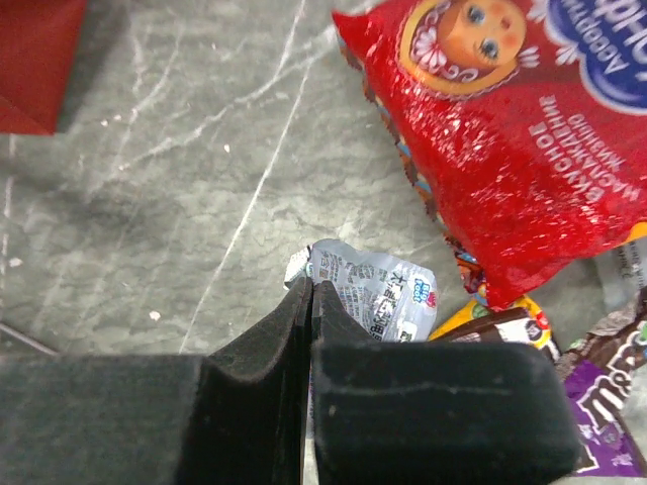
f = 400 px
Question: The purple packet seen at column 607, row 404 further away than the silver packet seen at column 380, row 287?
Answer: Yes

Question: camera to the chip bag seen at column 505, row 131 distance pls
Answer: The chip bag seen at column 505, row 131 appears at a camera distance of 211 millimetres.

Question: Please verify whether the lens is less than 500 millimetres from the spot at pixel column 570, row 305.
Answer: Yes

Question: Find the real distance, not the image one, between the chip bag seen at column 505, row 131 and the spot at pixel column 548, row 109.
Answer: As the crow flies, the chip bag seen at column 505, row 131 to the spot at pixel column 548, row 109 is 24 millimetres.

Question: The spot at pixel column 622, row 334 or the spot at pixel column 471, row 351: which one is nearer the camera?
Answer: Of the spot at pixel column 622, row 334 and the spot at pixel column 471, row 351, the shallower in depth is the spot at pixel column 471, row 351.

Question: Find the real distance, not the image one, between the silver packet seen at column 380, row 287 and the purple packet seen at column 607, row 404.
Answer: From the silver packet seen at column 380, row 287 to the purple packet seen at column 607, row 404 it is 162 millimetres.

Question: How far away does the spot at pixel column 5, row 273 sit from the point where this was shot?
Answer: The estimated depth of the spot at pixel column 5, row 273 from the camera is 288 millimetres.

